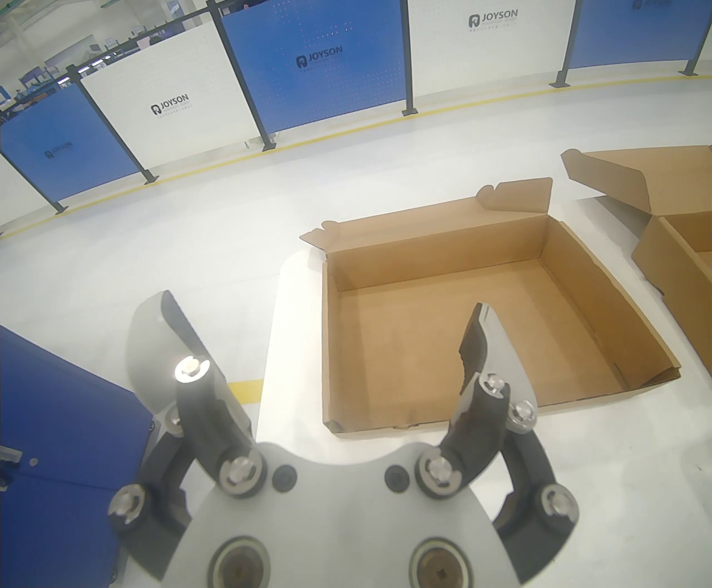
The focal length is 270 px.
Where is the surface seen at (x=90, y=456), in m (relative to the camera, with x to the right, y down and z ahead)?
(-0.819, 0.524, 0.784)

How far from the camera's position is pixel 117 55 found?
7.231 ft

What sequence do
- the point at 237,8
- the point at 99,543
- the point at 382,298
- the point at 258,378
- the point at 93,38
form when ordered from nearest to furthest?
1. the point at 382,298
2. the point at 99,543
3. the point at 258,378
4. the point at 237,8
5. the point at 93,38

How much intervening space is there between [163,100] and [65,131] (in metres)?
1.294

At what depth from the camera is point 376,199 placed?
6.209 ft

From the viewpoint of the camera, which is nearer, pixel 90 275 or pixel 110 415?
pixel 110 415

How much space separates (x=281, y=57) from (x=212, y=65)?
2.162ft

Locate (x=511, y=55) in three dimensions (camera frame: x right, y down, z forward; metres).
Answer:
(1.569, -2.234, 2.312)

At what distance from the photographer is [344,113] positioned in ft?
8.980

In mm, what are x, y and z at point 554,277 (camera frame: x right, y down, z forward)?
(287, -22, 353)

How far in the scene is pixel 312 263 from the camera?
476 mm

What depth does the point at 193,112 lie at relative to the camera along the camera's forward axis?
265.4 cm

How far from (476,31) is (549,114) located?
0.981 m

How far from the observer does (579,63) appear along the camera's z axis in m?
2.312

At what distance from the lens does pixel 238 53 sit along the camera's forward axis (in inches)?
89.08

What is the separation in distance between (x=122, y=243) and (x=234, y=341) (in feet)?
6.028

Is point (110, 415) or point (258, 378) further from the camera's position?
point (258, 378)

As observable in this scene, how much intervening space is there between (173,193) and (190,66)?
120.1 cm

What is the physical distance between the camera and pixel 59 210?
337.0 cm

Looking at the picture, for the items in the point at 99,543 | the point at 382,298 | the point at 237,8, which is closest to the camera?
the point at 382,298

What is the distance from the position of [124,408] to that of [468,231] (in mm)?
1261

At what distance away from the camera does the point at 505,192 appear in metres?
0.461

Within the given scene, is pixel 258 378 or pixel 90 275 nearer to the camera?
pixel 258 378
